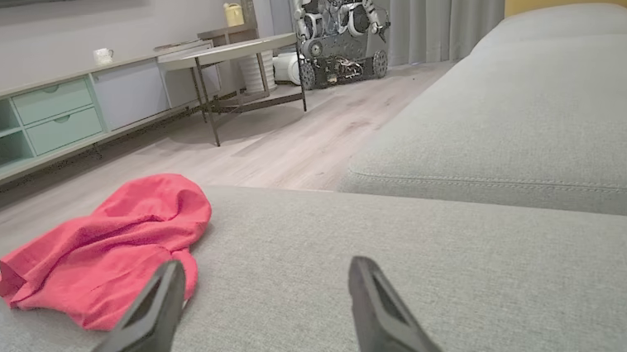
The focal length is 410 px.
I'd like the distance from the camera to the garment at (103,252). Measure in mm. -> roughly 330 mm
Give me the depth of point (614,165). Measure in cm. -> roughly 50.5 cm
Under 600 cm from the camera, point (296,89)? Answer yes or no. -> yes
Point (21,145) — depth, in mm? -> roughly 1867 mm
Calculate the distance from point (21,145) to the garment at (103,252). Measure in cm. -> roughly 199.0 cm
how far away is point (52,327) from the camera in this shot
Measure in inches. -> roughly 11.3 in
